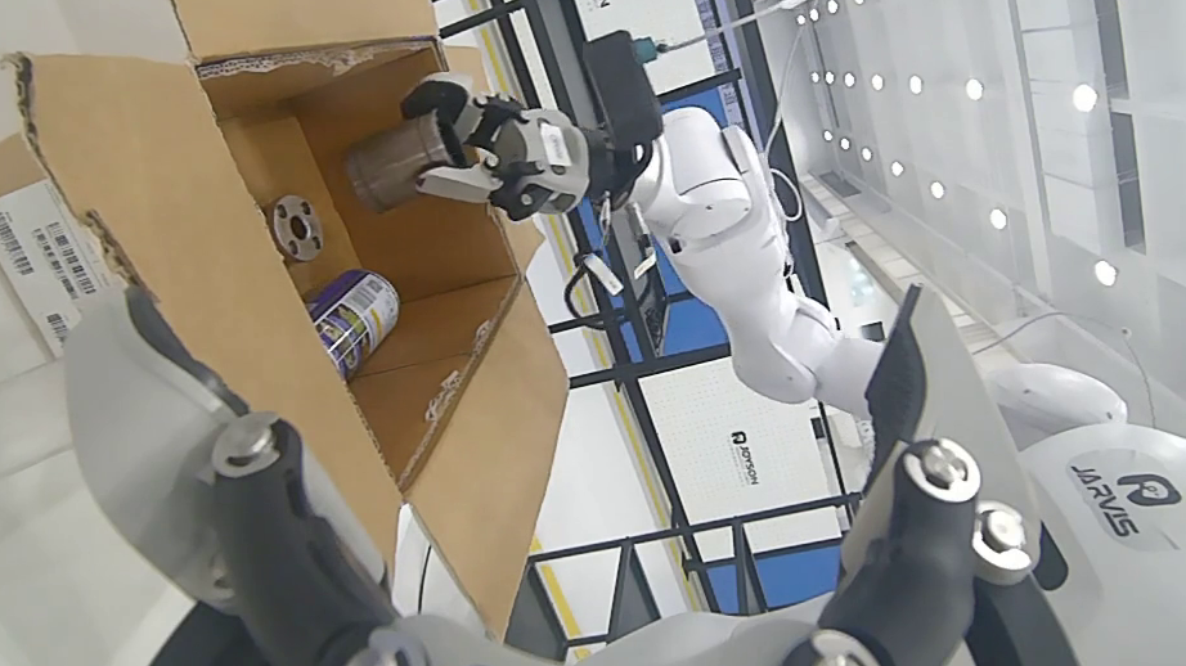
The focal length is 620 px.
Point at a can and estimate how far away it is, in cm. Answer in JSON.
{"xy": [355, 310], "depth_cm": 47.9}
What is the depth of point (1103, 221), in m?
4.453
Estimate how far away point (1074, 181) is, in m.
4.530
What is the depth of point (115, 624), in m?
0.302
